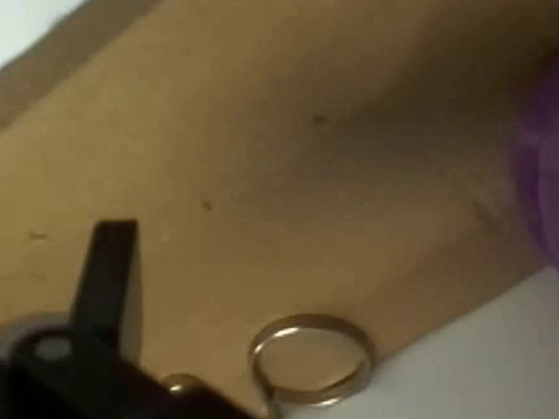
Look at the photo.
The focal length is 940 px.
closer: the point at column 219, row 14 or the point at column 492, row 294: point at column 219, row 14
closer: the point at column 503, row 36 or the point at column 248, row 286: point at column 503, row 36
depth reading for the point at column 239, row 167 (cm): 23.4
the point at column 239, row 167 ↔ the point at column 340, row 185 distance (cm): 2.6
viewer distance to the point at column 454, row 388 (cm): 24.8
